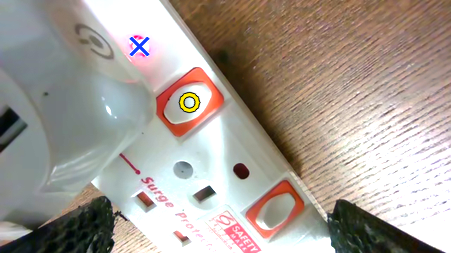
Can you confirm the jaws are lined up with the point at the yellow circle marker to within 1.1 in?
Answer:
No.
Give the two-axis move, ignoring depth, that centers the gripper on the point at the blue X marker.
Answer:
1.0 in left, then 2.5 in up.
